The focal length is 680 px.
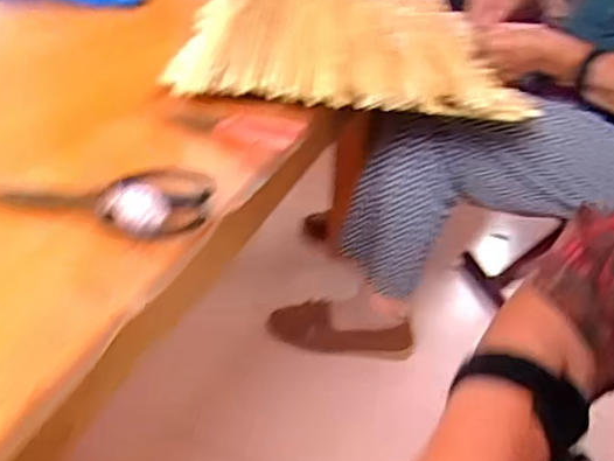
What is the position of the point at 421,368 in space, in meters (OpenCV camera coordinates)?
(0.183, 0.221, 1.083)

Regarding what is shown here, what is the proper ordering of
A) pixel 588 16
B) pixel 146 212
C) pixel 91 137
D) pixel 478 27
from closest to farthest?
1. pixel 146 212
2. pixel 91 137
3. pixel 588 16
4. pixel 478 27

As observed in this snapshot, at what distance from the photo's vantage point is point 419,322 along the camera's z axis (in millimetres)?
1102

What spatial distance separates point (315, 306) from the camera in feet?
3.560

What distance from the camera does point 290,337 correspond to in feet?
3.556

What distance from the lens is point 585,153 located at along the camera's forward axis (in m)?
0.866

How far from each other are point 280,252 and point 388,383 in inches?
13.87

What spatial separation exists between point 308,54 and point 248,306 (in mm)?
503

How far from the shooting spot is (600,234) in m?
0.355

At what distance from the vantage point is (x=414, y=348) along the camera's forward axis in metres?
1.088

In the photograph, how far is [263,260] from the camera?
1.280 metres

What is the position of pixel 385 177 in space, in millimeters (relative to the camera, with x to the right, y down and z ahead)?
(107, -71, 923)

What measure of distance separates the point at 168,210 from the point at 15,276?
12.9 cm

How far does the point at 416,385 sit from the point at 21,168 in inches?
27.30

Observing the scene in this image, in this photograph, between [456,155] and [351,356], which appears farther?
[351,356]

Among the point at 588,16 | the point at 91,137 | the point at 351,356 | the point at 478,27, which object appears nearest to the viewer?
the point at 91,137

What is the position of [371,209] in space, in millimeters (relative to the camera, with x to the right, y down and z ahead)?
(91, -29, 960)

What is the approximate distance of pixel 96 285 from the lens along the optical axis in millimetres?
512

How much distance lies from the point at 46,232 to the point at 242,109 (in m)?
0.274

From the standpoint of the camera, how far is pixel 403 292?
102.1 cm

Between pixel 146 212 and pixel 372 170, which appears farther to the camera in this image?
pixel 372 170

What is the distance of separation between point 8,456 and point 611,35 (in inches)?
30.81

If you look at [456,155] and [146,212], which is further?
[456,155]
